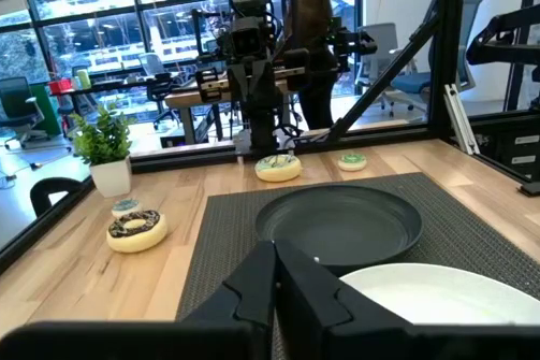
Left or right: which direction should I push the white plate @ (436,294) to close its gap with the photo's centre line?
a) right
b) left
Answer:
b
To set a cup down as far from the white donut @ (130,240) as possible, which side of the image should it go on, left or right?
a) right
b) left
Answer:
a
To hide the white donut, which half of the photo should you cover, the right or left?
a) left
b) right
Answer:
a
